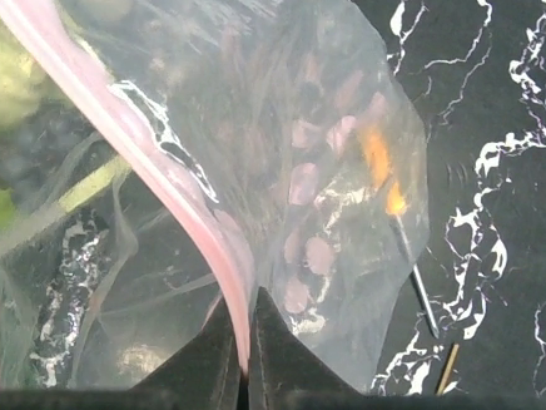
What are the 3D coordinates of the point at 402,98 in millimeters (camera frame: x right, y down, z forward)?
(97, -80, 416)

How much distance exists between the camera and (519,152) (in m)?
0.422

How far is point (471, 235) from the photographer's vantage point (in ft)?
1.349

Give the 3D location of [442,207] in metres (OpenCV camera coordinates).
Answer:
(0.126, 0.002, 0.411)

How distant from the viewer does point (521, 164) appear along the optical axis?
1.382 feet

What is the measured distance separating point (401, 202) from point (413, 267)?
49 mm

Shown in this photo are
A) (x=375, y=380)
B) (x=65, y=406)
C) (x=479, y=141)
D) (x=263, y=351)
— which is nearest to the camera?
(x=65, y=406)

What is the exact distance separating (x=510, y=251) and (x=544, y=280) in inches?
1.34

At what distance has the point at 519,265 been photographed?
1.354 feet

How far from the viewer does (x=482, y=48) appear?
428 millimetres

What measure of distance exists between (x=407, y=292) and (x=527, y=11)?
23.9 centimetres

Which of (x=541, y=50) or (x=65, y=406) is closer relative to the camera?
(x=65, y=406)

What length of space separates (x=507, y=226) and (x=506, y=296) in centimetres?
5.3

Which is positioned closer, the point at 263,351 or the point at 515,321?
the point at 263,351

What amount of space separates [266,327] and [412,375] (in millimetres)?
318

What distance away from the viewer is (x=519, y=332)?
1.337 feet

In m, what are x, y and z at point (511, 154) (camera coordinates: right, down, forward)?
(0.181, -0.038, 0.421)

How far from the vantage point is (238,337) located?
0.103 m

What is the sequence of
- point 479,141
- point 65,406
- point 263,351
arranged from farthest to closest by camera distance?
point 479,141 > point 263,351 > point 65,406

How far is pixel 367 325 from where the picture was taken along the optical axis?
38.9 cm

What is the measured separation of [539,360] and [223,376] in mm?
392

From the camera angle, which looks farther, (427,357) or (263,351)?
(427,357)

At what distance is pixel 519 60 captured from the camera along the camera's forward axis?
430 millimetres
